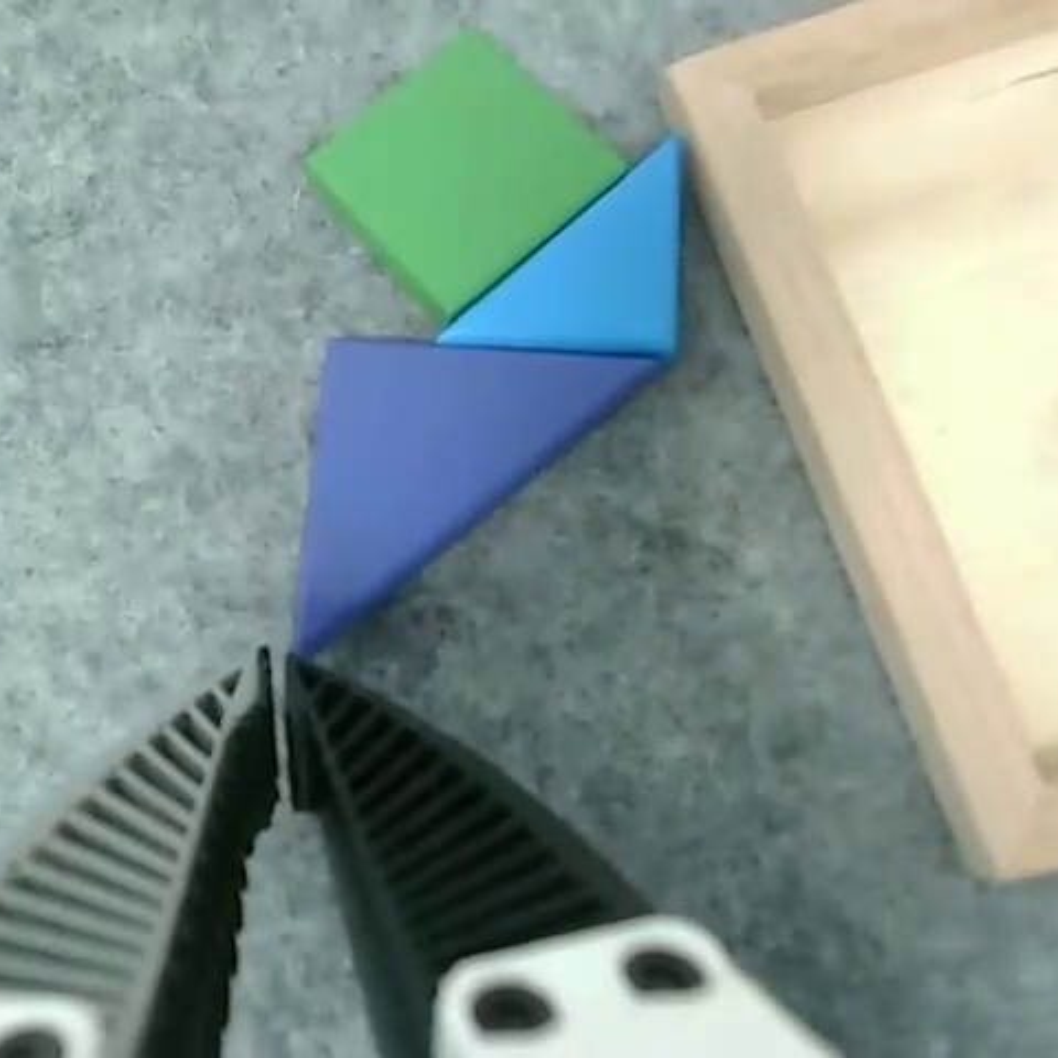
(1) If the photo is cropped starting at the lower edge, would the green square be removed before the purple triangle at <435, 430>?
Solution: no
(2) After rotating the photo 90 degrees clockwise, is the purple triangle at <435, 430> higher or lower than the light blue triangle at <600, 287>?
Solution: higher
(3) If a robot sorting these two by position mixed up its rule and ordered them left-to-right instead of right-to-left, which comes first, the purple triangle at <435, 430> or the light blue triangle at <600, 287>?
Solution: the purple triangle
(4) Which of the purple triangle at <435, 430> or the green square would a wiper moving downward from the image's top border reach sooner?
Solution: the green square
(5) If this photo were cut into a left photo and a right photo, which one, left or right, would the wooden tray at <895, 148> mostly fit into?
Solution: right
